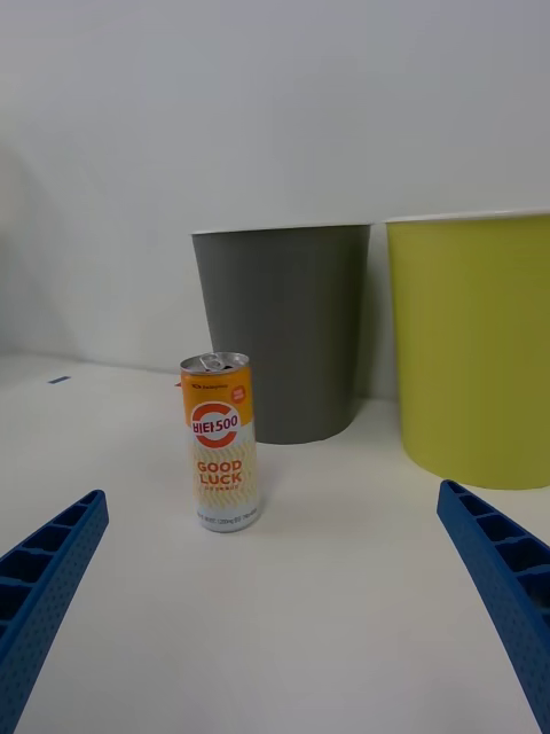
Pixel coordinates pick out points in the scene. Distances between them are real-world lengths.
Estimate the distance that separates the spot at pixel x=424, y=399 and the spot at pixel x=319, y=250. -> roughly 0.169 meters
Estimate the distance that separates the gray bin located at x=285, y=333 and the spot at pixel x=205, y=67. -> roughly 0.401 meters
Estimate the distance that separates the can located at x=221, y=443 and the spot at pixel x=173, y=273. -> roughly 0.464 meters
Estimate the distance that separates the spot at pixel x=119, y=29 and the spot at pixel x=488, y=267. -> roughly 0.636 meters
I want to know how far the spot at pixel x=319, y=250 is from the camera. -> roughly 0.424 meters
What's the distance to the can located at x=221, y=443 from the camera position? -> roughly 0.328 meters
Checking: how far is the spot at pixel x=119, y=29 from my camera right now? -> roughly 0.636 meters
